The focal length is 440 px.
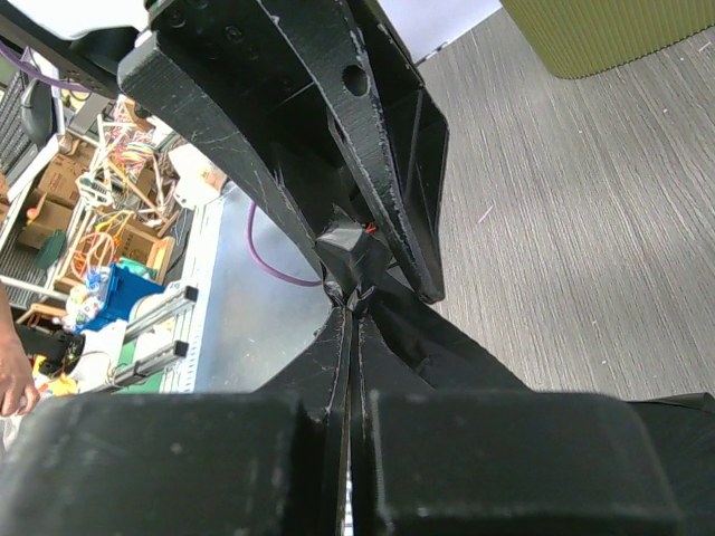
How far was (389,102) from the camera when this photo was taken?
0.167 meters

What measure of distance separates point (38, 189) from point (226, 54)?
3.948 meters

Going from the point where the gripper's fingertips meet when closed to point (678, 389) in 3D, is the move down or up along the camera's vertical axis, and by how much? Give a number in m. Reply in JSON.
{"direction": "down", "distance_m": 0.071}

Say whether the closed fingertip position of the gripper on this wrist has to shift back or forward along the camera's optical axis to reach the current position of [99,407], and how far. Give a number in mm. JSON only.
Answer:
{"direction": "back", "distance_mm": 116}

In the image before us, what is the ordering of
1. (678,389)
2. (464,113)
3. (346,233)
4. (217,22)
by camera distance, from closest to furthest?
1. (217,22)
2. (346,233)
3. (678,389)
4. (464,113)

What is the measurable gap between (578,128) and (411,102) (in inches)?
14.20

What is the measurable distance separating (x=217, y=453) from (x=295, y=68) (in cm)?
14.8

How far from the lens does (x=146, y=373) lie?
868 mm

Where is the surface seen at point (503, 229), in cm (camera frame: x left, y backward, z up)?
(-15.4, -46.6, 4.1)

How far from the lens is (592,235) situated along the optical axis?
40.0 centimetres

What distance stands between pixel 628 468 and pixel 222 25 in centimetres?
15.1

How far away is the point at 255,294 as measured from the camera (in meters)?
0.738

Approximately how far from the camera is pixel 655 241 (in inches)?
14.32

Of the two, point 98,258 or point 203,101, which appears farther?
point 98,258

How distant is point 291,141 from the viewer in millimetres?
173

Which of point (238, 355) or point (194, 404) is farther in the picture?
point (238, 355)

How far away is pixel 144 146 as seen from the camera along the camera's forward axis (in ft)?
10.683

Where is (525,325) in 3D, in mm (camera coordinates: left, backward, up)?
(-157, -411, -55)

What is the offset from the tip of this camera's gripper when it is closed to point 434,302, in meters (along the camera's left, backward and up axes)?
(-0.030, -0.010, 0.005)

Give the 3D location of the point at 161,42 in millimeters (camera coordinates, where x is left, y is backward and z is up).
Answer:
(59, -130, 68)

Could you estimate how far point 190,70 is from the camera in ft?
0.448

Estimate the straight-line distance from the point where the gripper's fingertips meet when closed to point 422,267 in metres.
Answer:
0.031

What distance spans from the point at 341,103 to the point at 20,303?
3900 millimetres

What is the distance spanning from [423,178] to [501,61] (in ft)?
1.555

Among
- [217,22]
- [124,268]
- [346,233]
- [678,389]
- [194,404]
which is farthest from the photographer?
[124,268]

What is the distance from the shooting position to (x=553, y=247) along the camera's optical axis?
42.1cm
